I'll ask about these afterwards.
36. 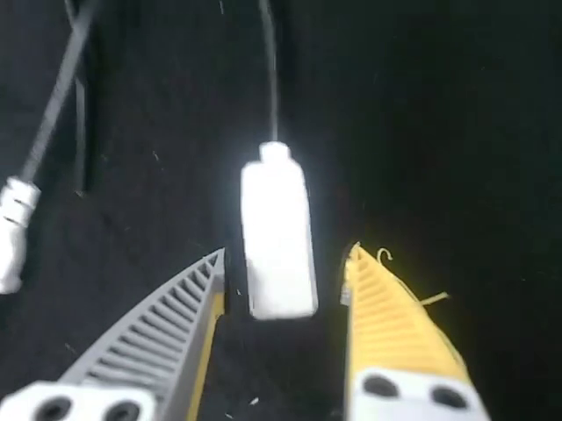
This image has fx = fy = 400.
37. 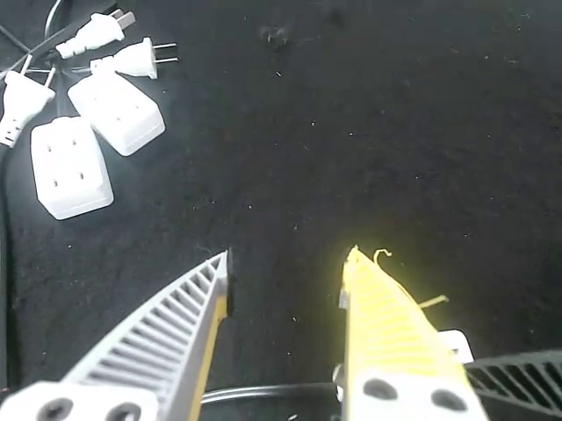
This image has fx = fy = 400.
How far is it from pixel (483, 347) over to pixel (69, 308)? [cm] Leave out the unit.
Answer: 19.1
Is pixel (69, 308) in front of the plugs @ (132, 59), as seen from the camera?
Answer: Yes
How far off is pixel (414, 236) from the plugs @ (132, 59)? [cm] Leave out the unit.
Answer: 20.3
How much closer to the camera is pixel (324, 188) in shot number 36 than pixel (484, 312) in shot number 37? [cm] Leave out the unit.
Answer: 3.1
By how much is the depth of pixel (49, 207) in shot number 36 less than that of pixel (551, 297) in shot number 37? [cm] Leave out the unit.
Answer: 3.5
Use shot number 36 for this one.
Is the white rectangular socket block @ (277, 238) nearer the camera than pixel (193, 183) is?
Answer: Yes
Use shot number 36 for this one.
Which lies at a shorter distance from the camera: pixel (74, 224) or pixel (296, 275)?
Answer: pixel (296, 275)
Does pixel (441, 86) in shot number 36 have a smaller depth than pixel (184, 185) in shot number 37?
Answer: Yes
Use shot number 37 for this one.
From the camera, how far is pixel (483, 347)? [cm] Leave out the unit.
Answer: 18.3
